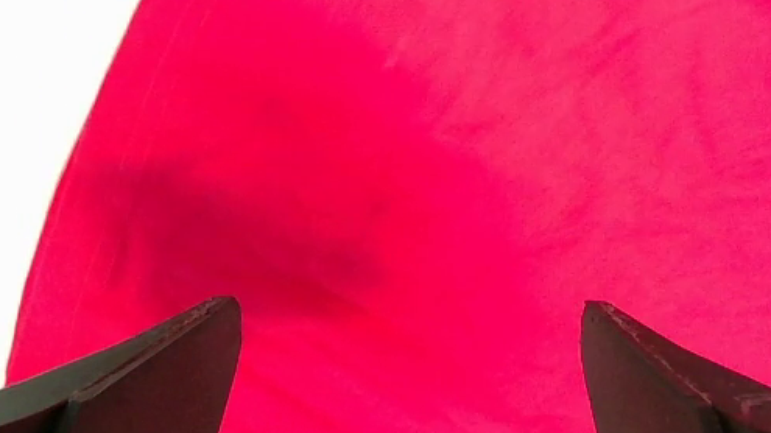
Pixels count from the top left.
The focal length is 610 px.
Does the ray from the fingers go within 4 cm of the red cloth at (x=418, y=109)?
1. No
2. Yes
2
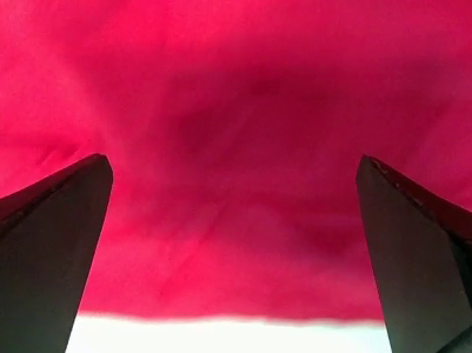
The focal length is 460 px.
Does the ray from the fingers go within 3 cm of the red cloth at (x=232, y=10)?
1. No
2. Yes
2
